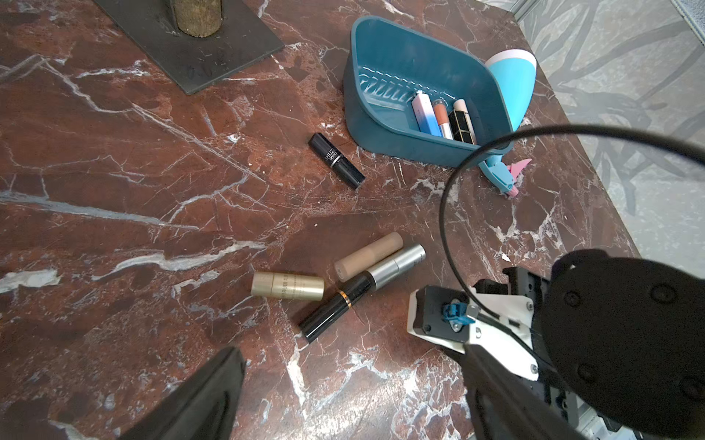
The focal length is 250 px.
how far is the gold lipstick off the gripper centerline, left or right? Reply in plain English.

Probably 56 mm to the left.

How far forward until the jaws are level with the beige tube? Reply in plain English.

The beige tube: 152 mm.

how far do I still have to push forward to be even with the gold lipstick
Reply in plain English.

About 107 mm along the axis.

so is the beige tube left of the tool tip or what
(yes/no)

no

